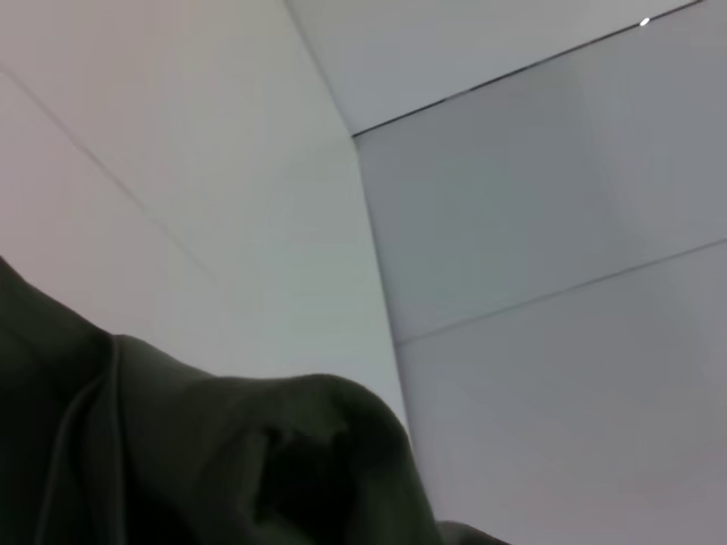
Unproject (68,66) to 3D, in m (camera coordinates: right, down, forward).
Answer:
(-0.142, -0.105, 0.346)

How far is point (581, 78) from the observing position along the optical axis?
40.86 inches

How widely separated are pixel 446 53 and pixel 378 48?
105mm

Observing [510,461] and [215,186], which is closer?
[215,186]

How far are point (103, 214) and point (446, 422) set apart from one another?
25.13 inches

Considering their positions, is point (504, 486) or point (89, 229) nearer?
point (89, 229)

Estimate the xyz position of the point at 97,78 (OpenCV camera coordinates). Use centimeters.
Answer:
(-13.7, -10.5, 37.0)

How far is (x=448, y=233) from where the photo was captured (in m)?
1.011

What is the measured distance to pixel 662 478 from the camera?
0.766 metres

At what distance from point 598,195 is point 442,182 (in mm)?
226

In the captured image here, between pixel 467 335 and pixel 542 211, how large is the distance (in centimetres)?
20.7

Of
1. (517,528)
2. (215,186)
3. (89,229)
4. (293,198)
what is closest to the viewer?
(89,229)

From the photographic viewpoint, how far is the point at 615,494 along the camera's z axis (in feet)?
2.546

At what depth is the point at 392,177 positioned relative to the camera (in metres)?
1.093

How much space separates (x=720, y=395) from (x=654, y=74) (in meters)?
0.472

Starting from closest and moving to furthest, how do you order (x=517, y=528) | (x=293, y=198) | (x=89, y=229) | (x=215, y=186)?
(x=89, y=229)
(x=215, y=186)
(x=293, y=198)
(x=517, y=528)

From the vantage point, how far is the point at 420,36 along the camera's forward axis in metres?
1.014

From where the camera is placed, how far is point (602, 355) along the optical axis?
2.794ft

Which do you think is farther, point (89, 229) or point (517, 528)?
point (517, 528)

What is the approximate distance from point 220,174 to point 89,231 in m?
0.196

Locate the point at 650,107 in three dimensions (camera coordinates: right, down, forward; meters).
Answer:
(0.411, -0.238, 0.976)

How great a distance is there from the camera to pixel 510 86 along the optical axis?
3.544 ft

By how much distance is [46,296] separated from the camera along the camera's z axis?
262 millimetres
